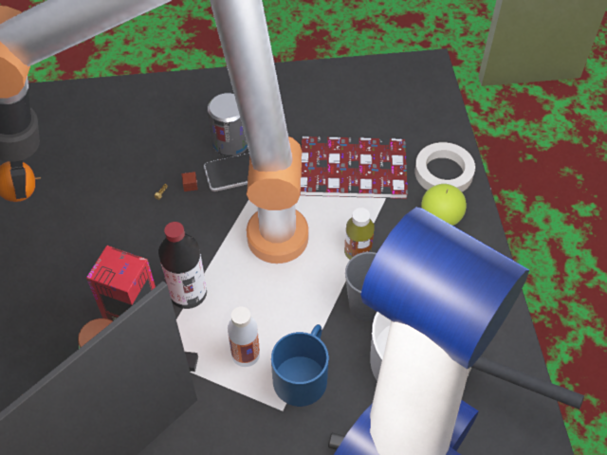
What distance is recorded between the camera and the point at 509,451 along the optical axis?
4.241ft

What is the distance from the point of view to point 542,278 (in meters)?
2.462

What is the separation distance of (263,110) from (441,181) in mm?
500

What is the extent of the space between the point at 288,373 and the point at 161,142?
1.877 ft

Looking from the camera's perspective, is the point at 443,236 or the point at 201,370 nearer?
the point at 443,236

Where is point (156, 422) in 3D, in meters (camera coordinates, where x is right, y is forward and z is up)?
(-0.210, 1.172, -0.277)

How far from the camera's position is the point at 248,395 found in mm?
1347

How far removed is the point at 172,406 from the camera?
1.181 meters

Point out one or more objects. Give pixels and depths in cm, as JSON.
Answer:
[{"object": "block", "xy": [190, 181], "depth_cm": 157.1}, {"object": "bottle", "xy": [243, 337], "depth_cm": 129.6}]

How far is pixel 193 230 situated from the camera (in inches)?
60.49

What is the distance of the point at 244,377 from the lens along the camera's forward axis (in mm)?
1365

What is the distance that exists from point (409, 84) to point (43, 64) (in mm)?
1720

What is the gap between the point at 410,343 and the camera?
73.9cm

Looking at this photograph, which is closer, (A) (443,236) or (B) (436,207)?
(A) (443,236)

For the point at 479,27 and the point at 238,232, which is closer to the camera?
the point at 238,232

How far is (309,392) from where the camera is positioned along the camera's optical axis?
1.299 metres

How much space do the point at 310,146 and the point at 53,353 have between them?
2.048 feet

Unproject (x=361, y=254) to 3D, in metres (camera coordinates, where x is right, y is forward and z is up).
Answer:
(0.097, 1.373, -0.045)
